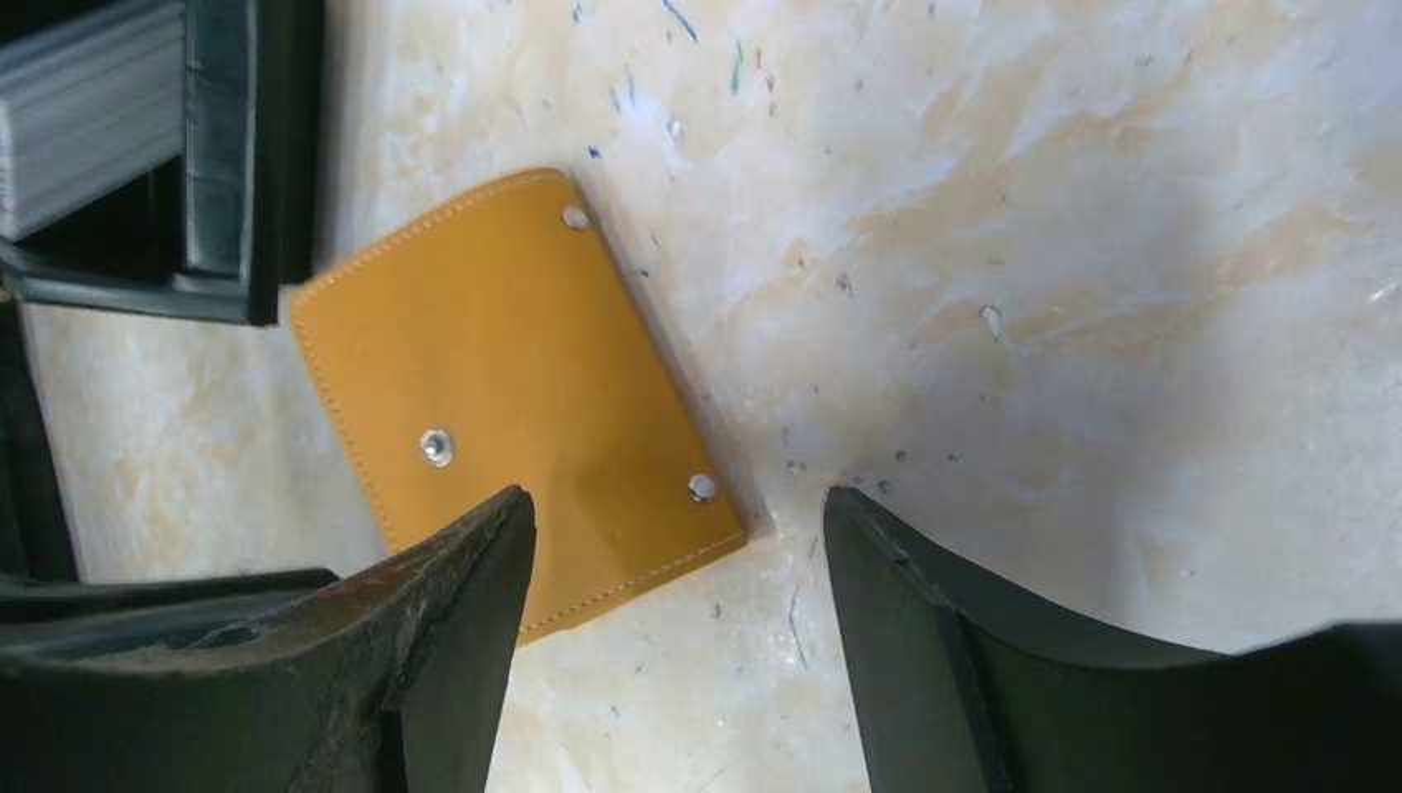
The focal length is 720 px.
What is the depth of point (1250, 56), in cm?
10.8
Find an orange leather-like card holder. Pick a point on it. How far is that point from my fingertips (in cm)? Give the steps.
Where the fingertips would meet: pixel (682, 500), depth ≈ 14.9 cm
Orange leather-like card holder: pixel (488, 370), depth ≈ 17.0 cm
Forward = object depth - fingertip depth = 17.0 - 14.9 = 2.1 cm
Right of the fingertips ≈ -4.7 cm
Down from the fingertips ≈ -2.8 cm
Total distance = √(forward² + right² + down²) = √(2.1² + (-4.7)² + (-2.8)²) = 5.9 cm
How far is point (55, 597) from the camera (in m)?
0.19
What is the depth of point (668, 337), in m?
0.17
